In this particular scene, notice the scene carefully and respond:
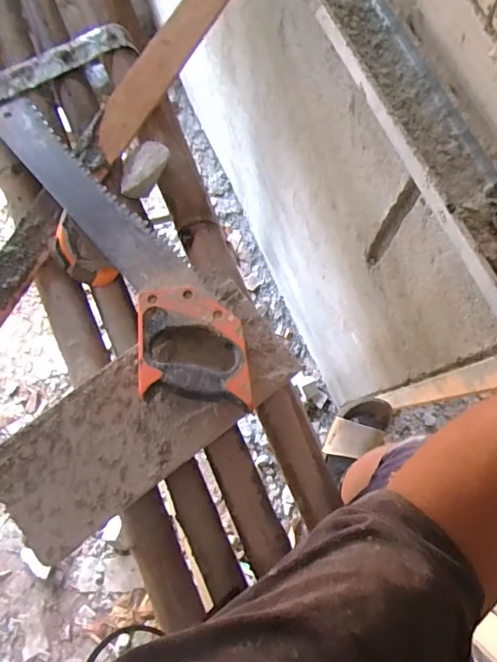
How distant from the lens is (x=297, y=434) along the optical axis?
0.582 m

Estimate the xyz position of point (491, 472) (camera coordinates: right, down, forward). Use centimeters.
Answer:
(13.1, 7.6, 25.4)

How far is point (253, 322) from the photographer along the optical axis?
1.748ft

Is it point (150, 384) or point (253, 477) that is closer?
point (150, 384)

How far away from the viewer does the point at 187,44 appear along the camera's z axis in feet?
2.216

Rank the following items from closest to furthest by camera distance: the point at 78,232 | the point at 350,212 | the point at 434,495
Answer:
1. the point at 434,495
2. the point at 78,232
3. the point at 350,212

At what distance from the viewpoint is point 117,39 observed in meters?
0.688

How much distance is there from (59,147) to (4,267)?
17.6cm

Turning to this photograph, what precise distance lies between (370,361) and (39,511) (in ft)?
3.323

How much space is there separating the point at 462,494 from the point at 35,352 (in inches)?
96.83

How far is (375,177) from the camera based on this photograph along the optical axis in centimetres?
78.8

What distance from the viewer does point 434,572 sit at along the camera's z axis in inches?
9.54

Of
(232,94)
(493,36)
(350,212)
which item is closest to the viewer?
(493,36)

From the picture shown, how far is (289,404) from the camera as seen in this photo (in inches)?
23.16

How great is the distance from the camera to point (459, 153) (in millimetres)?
525

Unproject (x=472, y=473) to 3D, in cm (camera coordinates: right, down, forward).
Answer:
(12.2, 7.8, 25.8)

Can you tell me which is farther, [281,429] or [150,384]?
[281,429]

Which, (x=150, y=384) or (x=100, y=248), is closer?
(x=150, y=384)

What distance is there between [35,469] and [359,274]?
798mm

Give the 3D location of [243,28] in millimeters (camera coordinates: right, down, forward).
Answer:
(-11, -703, 1093)

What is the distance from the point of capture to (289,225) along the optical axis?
62.02 inches

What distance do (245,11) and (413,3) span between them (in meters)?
0.622

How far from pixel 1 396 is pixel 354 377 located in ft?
5.802
